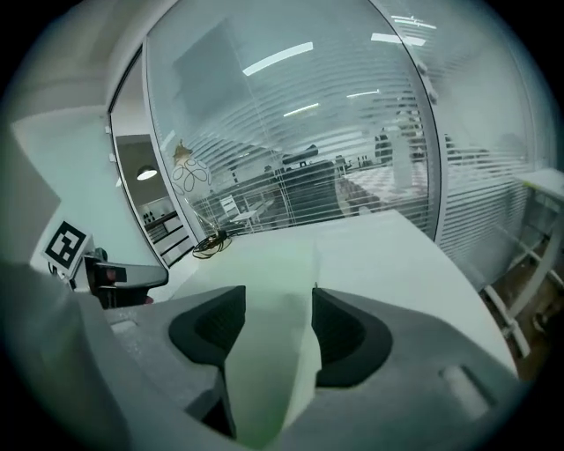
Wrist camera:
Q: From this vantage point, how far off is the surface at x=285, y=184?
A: 0.415 metres
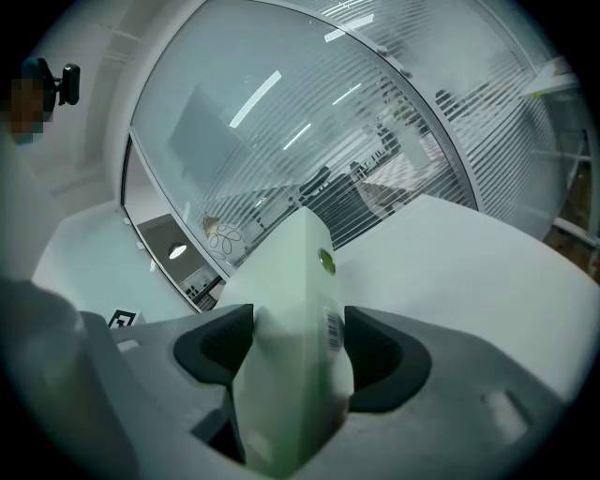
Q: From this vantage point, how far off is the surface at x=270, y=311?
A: 0.089 metres
